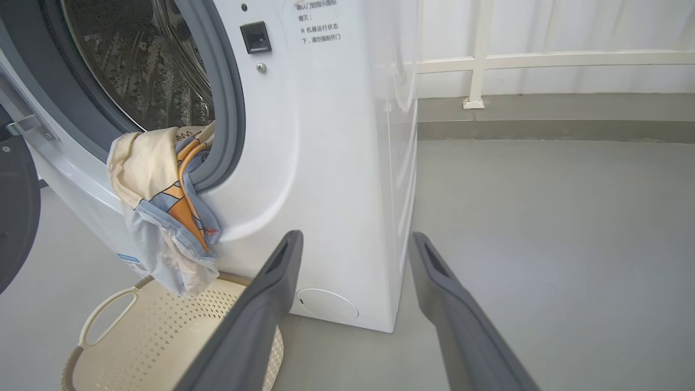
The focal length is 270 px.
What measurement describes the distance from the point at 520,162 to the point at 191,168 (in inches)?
32.49

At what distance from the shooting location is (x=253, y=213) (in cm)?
33.0

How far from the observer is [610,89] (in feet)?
2.842

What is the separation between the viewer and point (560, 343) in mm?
381

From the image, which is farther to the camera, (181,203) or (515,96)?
(515,96)

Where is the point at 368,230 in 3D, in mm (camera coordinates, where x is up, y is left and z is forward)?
(-37, -21, 275)

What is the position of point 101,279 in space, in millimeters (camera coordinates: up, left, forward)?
(-210, 609, 630)

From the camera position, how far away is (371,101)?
0.637 feet

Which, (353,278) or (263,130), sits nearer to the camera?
(263,130)

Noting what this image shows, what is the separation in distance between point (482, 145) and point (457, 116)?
0.124m

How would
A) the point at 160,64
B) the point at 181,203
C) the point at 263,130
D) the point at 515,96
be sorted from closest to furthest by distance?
1. the point at 263,130
2. the point at 181,203
3. the point at 160,64
4. the point at 515,96

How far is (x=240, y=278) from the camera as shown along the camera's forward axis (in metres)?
0.411

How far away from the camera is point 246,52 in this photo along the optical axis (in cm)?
21.0

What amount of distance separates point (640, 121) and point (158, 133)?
3.907ft

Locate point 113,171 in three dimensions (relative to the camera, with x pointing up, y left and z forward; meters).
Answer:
(0.029, 0.297, 0.325)

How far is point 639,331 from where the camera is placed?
1.219 ft

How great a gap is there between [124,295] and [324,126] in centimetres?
44.6

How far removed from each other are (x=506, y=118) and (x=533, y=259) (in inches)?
20.35

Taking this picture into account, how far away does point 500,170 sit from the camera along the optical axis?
75.0 centimetres

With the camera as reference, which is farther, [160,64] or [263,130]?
[160,64]

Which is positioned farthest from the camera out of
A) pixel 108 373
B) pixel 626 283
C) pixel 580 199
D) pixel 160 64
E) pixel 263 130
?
pixel 580 199

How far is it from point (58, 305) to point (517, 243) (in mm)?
1044

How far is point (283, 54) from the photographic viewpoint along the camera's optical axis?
0.200m
